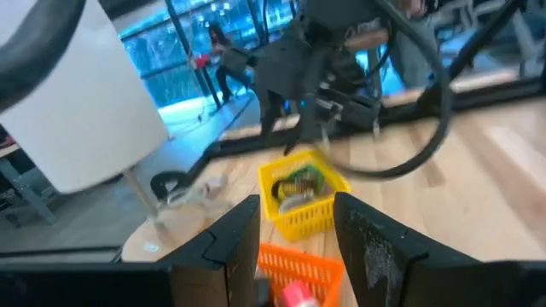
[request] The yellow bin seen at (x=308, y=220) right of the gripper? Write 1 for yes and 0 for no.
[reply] 1
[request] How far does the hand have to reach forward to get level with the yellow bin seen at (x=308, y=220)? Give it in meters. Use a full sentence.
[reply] To be level with the yellow bin seen at (x=308, y=220), the gripper must still advance 0.219 meters.
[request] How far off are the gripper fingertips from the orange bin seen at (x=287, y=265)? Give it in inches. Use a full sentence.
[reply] From the end effector fingertips to the orange bin seen at (x=287, y=265) it is 8.4 inches.
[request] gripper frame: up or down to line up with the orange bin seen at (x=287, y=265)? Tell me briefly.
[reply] It's down in the gripper's frame.
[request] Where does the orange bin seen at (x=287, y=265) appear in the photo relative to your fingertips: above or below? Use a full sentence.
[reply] In the photo, the orange bin seen at (x=287, y=265) is below the fingertips.
